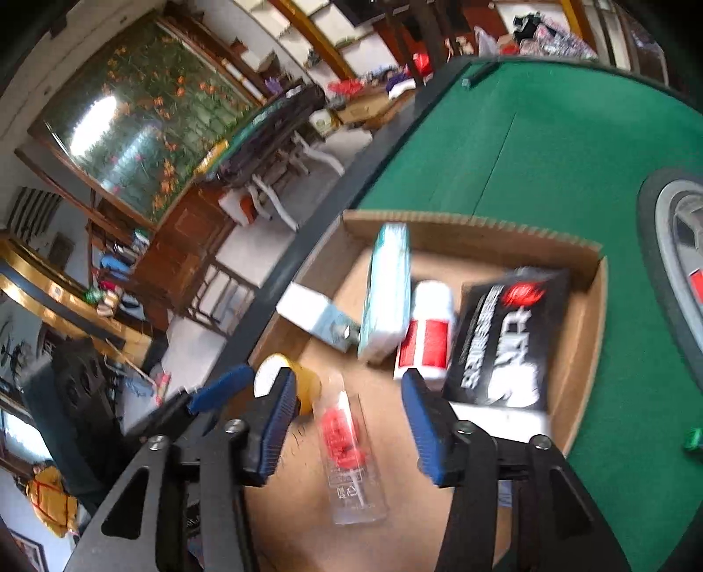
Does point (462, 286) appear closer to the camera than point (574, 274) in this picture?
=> no
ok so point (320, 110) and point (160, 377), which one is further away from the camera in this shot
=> point (160, 377)
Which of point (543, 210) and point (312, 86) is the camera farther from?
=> point (312, 86)
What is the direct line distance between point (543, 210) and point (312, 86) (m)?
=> 1.76 metres
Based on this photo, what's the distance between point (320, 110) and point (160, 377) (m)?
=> 2.80 metres
